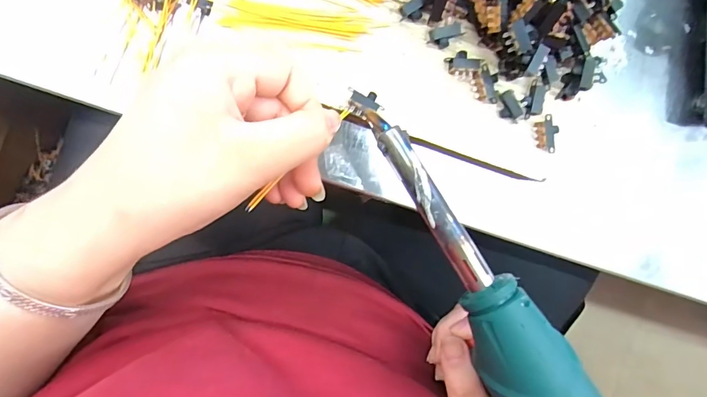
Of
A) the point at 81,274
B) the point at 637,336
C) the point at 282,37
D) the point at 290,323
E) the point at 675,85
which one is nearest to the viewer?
the point at 81,274

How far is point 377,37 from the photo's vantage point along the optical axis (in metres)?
0.225

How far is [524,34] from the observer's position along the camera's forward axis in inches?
8.25

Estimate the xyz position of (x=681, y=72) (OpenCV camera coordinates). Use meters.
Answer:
(0.226, -0.087, 0.282)

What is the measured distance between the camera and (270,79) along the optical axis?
196 mm

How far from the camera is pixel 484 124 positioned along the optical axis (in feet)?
0.790

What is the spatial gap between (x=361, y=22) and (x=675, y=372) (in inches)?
53.01

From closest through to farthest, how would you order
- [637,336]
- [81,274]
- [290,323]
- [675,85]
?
[81,274]
[290,323]
[675,85]
[637,336]

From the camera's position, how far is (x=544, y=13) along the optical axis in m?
0.211

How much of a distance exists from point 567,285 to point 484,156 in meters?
0.229

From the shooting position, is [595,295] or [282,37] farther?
[595,295]

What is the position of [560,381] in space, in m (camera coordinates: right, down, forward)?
(0.089, 0.078, 0.175)

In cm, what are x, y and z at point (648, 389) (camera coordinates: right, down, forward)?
(80.5, 52.0, 111.5)

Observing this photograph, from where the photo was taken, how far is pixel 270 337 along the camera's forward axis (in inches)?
9.09

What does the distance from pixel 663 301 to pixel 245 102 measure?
1.222 m

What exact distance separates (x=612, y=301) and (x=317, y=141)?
1.182 meters

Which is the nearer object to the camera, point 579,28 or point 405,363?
point 579,28

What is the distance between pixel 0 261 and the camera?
0.165 m

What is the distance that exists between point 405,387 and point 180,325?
0.134 m

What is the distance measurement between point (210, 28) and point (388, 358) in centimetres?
21.6

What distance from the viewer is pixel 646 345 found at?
108.7 centimetres

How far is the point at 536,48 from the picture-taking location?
8.49 inches

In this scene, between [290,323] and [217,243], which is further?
[217,243]
